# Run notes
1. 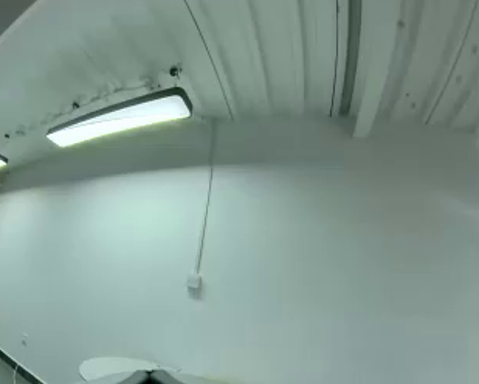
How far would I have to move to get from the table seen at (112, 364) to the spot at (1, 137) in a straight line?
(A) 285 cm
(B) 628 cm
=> A
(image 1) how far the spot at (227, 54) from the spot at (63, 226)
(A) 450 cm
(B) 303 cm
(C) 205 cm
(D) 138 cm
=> C
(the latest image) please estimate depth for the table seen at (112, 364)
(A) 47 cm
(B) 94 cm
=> B
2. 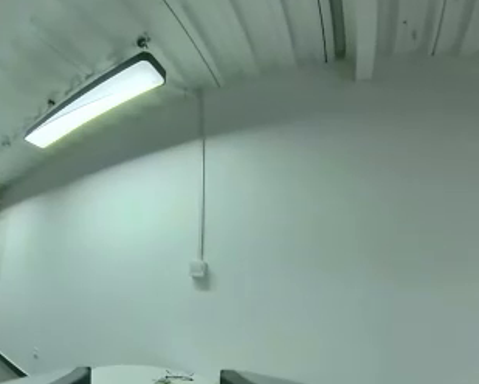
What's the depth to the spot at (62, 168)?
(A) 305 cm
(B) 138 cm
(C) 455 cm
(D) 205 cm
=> D
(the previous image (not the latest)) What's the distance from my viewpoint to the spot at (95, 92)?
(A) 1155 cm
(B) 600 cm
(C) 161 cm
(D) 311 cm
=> C
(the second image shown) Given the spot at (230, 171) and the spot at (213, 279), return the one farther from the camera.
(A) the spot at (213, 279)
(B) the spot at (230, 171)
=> B
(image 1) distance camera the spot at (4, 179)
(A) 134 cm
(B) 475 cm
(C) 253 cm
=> C
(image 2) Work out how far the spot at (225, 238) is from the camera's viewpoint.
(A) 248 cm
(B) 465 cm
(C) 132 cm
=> C
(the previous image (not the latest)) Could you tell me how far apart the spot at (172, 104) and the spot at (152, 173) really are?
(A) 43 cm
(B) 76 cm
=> B
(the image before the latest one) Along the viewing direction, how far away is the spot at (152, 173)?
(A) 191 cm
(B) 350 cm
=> A
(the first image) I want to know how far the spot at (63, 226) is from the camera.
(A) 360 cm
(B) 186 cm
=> B
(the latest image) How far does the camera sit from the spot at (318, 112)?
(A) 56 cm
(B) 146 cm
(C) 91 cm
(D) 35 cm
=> B
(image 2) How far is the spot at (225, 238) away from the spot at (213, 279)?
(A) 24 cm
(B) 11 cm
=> A
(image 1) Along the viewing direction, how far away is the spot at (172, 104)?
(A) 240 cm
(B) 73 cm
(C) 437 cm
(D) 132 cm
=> D
